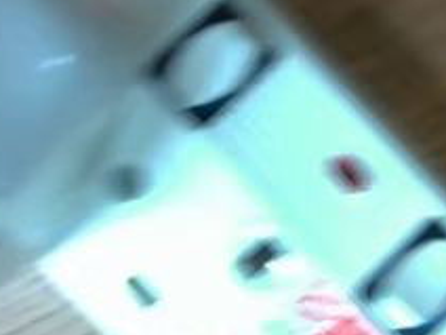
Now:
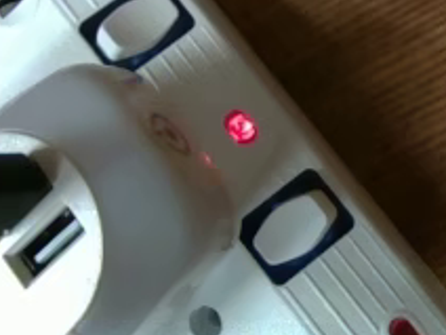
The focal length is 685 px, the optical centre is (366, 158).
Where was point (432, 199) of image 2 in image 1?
[376, 28]
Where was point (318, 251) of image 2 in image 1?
[241, 89]
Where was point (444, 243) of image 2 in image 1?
[395, 78]
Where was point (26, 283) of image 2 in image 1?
out of view
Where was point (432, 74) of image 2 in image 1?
out of view
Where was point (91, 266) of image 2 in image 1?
out of view
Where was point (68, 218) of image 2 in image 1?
out of view
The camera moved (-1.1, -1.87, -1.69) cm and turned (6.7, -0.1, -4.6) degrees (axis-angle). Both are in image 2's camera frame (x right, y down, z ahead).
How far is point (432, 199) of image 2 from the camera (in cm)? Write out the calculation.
In image 1: (376, 28)
Lens distortion: small
Corrected for the turn = (376, 28) rotated by (-6.7, 0.1, 4.6) degrees = (384, 111)
Shift in y = 111 − 199 = -88 px
Pixels from centre = 111 − 158 = -47 px
Depth = (focal length × move down − pixels from centre × move ahead) / shift = (685 × (-1.87) − (-47) × (-1.69)) / (-88) = (-1280.95 − 79.43) / (-88) = -1360.38 / (-88) = 15.5 cm
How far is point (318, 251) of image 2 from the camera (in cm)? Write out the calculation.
In image 1: (241, 89)
Lens distortion: small
Corrected for the turn = (241, 89) rotated by (-6.7, 0.1, 4.6) degrees = (246, 160)
Shift in y = 160 − 251 = -91 px
Pixels from centre = 160 − 158 = 2 px
Depth = (focal length × move down − pixels from centre × move ahead) / shift = (685 × (-1.87) − 2 × (-1.69)) / (-91) = (-1280.95 − (-3.38)) / (-91) = -1277.57 / (-91) = 14.0 cm
